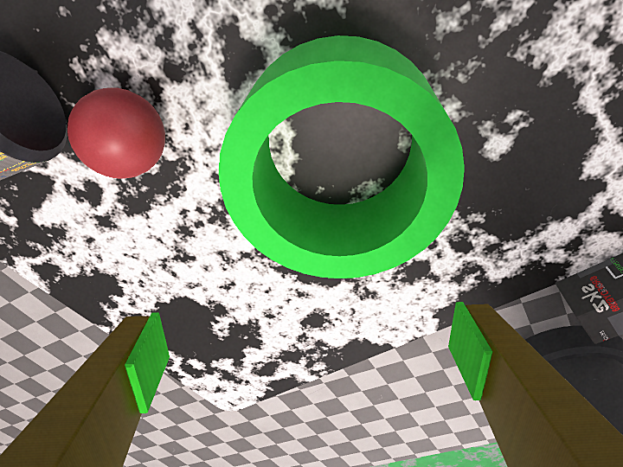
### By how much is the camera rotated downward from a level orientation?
54°.

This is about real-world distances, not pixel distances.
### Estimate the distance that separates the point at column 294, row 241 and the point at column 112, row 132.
9.5 cm.

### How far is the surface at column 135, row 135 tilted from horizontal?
51°.

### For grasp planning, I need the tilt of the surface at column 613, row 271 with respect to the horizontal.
90°.

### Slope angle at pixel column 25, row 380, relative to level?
0°.

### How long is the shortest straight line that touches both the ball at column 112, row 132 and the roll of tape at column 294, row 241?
3.4 cm.

